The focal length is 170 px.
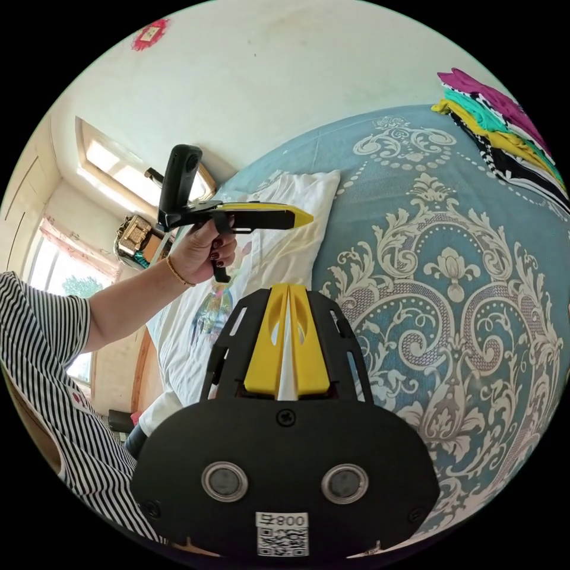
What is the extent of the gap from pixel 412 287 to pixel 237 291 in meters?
0.319

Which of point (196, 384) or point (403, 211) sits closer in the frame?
point (403, 211)

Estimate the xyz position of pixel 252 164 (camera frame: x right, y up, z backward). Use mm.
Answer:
(-177, 644, -707)

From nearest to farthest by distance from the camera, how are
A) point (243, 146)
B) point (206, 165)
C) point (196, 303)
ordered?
point (196, 303) → point (243, 146) → point (206, 165)

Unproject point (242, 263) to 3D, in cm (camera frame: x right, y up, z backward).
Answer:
(-10.6, 6.3, -38.6)

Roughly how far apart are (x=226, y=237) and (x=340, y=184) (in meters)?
0.272

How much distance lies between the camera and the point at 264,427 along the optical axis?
41mm

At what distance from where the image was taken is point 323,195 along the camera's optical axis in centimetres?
30.0

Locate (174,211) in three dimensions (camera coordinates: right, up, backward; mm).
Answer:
(-147, 103, -174)

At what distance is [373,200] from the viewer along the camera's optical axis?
241mm

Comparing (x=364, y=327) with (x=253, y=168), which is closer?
(x=364, y=327)

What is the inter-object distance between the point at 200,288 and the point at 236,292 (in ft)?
0.652

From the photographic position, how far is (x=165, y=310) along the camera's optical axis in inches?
23.88

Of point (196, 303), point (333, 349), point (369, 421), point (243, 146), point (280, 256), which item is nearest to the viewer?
point (369, 421)

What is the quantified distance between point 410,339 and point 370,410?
14.5cm

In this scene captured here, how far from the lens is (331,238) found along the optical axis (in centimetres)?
26.5

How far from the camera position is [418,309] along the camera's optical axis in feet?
0.491

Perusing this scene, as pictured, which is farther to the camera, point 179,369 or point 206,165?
point 206,165

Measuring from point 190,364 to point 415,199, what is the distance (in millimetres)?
567

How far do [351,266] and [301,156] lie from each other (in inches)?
19.50

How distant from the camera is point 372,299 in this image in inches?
7.42

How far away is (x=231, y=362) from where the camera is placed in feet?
0.217

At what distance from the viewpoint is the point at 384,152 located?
266mm
